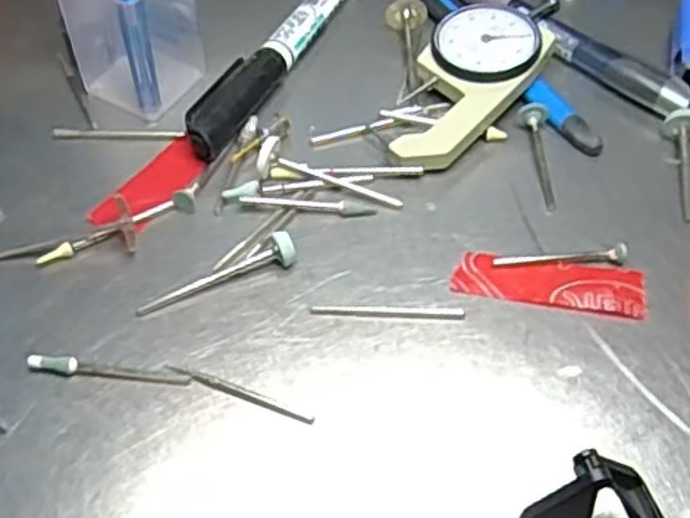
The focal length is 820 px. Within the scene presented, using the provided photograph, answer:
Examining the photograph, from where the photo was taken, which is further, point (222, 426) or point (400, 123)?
point (400, 123)

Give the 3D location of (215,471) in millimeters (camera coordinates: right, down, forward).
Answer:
(-33, 53, 205)

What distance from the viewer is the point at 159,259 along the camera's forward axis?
0.246m

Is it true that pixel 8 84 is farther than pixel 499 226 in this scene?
Yes

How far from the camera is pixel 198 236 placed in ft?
0.824

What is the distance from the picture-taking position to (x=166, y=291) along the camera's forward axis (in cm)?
23.9

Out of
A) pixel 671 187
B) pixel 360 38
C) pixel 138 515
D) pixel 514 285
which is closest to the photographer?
pixel 138 515

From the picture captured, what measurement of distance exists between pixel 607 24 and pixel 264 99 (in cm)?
14.5

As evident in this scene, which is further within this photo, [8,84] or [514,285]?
[8,84]

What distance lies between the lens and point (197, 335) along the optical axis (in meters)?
0.230

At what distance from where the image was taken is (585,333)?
0.231 m

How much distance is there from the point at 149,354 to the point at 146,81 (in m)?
0.104

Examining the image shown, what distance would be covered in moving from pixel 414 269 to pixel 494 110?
2.68 inches

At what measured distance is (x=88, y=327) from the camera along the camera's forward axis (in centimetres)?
23.1

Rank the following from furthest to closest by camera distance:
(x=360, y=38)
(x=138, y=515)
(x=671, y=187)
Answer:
(x=360, y=38), (x=671, y=187), (x=138, y=515)

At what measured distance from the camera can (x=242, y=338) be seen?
0.751 ft

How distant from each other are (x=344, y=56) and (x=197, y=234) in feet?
0.331

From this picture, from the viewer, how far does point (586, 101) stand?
0.987 ft

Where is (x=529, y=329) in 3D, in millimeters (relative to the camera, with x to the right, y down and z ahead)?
(52, 20, 232)

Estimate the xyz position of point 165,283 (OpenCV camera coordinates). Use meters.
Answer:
(-0.053, 0.007, 0.240)

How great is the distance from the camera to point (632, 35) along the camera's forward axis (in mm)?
323

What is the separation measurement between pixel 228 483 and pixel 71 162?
4.99 inches
